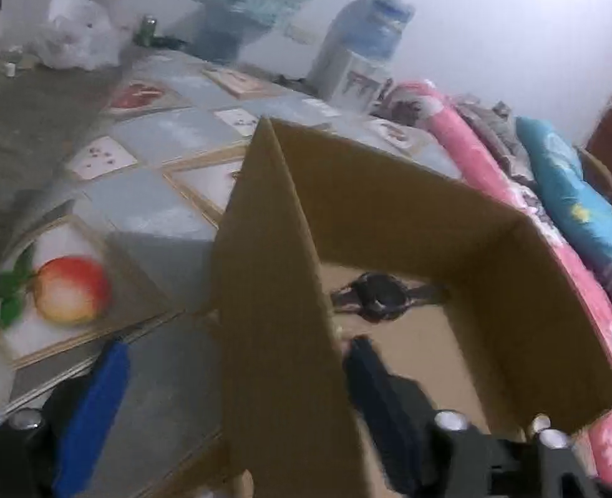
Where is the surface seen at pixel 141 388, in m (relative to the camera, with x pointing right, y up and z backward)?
(-0.091, -0.080, -0.192)

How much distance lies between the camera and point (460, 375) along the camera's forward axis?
0.317m

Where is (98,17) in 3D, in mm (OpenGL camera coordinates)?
(-921, 1114, -1374)

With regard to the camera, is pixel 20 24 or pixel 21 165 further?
pixel 20 24

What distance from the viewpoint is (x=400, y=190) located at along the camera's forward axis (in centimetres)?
30.4

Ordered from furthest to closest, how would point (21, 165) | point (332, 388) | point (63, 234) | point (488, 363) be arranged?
point (21, 165)
point (488, 363)
point (63, 234)
point (332, 388)

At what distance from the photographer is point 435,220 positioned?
338 millimetres

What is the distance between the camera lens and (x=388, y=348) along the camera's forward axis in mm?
300

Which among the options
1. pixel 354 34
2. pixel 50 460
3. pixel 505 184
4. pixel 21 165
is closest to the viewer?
pixel 50 460

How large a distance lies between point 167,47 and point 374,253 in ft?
6.553

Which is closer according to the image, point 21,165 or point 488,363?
point 488,363

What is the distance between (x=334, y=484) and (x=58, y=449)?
8.4 cm

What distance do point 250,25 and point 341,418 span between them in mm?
2160

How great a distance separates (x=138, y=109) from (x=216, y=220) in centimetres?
18.7

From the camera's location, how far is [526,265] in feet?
1.150

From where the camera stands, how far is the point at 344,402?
0.365ft

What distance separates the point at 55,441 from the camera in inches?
2.36

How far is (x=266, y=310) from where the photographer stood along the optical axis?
0.177 m

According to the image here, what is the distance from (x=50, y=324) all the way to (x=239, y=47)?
6.818 feet

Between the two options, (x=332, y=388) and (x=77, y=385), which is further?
(x=332, y=388)

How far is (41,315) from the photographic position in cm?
18.7

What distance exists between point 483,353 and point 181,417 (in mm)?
302

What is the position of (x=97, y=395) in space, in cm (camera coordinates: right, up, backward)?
(-5.0, -3.7, -7.9)
